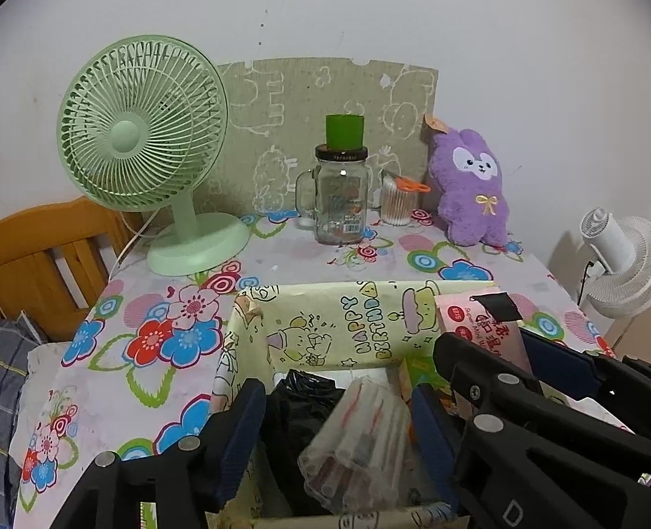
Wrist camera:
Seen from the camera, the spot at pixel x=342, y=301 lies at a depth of 8.1 inches.
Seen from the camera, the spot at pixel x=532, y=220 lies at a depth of 24.2 inches.
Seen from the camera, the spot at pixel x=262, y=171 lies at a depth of 20.4 inches.
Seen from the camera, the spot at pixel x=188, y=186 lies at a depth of 12.8 inches.
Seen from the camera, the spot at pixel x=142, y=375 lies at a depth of 9.8 inches.
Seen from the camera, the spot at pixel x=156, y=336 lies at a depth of 11.6 inches.
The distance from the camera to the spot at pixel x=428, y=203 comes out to 21.7 inches.
